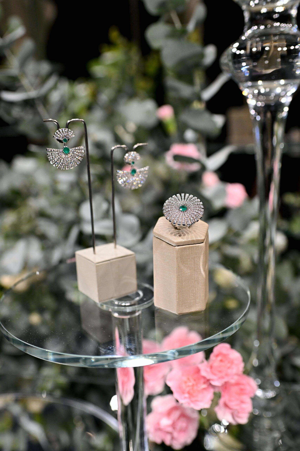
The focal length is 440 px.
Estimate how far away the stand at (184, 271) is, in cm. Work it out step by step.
Opposite edges: (181, 227), (181, 314)
True size ≈ 8.5 cm
Size in pixels = 314 - 227 = 87 px
Depth = focal length · true size / size in pixels = 440 · 8.5 / 87 = 43.0 cm
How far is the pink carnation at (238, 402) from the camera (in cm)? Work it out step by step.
Opposite edges: (243, 374), (231, 423)
True size ≈ 6.6 cm
Size in pixels = √((243 - 231)² + (423 - 374)²) = 50 px
Depth = focal length · true size / size in pixels = 440 · 6.6 / 50 = 58.1 cm
